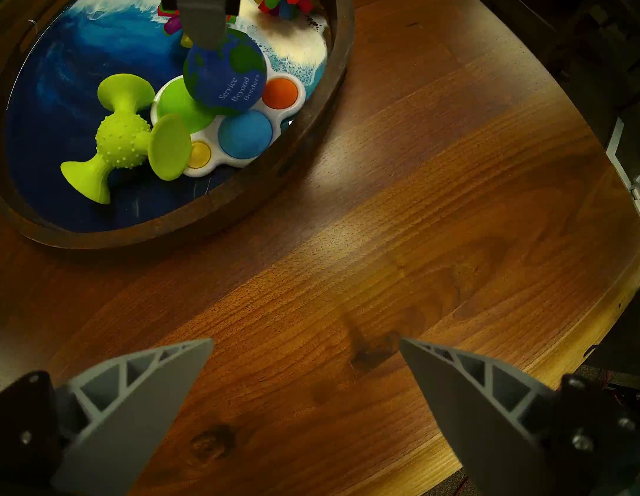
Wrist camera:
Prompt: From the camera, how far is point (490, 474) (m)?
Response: 0.060m

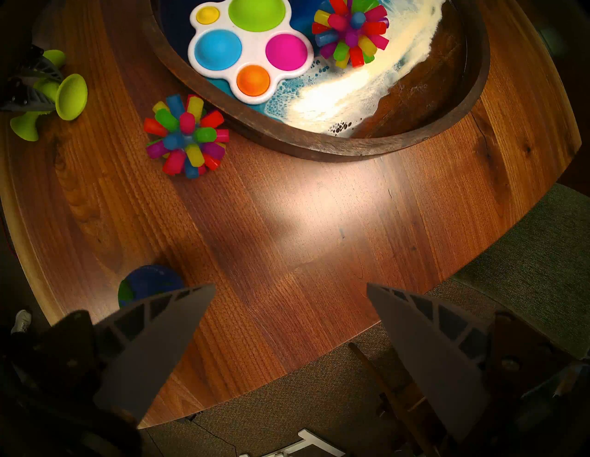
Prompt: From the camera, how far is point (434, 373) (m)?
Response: 0.062m

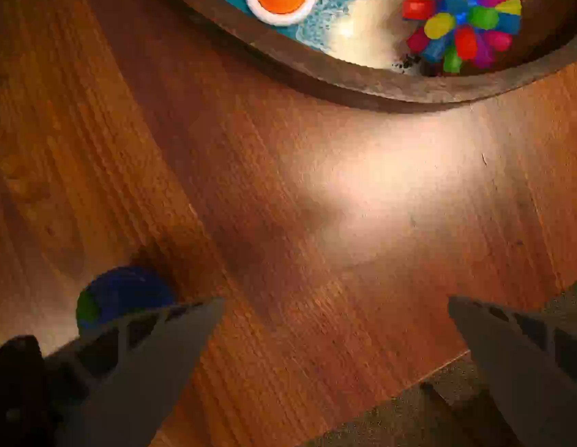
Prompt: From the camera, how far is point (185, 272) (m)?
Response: 0.256m

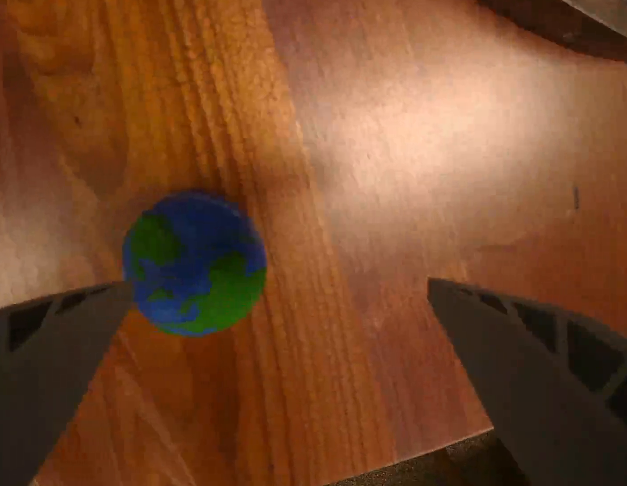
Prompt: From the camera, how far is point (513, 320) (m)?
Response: 0.085m

